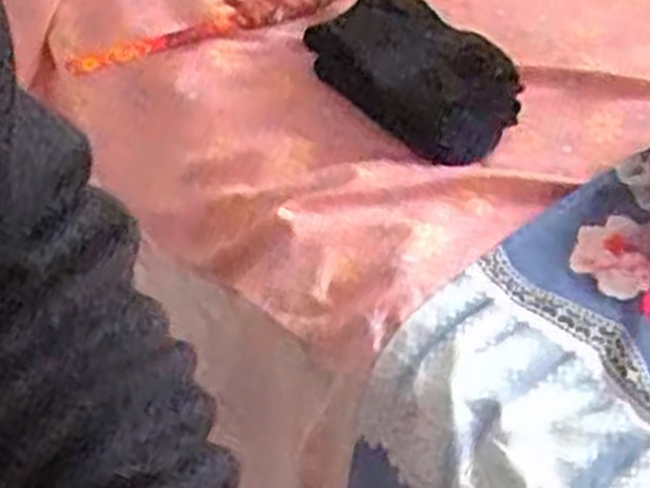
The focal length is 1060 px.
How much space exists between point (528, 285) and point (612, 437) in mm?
124

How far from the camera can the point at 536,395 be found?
0.634 metres

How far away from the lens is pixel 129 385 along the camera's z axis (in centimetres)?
34.4

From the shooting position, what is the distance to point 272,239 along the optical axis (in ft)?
2.328

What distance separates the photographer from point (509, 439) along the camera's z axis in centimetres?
61.0

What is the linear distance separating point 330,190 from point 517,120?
15.8cm

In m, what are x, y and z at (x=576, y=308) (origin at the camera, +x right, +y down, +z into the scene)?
(0.162, 0.042, 0.673)

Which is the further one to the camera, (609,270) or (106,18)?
(106,18)

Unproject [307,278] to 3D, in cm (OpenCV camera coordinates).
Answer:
(-1.1, 2.3, 70.6)

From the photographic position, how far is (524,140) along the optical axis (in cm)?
77.7

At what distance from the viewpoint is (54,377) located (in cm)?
33.8

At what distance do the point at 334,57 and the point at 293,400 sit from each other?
10.26 inches

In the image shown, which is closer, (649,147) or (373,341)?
(373,341)

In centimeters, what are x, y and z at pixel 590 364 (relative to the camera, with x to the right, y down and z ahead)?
(16.5, 7.5, 64.7)

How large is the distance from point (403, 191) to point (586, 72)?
199 mm

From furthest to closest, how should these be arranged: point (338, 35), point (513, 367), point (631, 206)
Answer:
point (338, 35)
point (631, 206)
point (513, 367)

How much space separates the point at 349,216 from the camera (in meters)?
0.721

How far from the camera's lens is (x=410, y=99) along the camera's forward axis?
0.794 m

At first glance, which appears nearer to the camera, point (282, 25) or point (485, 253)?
point (485, 253)

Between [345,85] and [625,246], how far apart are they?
0.248 meters

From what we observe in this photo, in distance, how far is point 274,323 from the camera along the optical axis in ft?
2.388

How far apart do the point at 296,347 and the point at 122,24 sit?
0.966ft

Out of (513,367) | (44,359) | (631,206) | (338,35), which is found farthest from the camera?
(338,35)
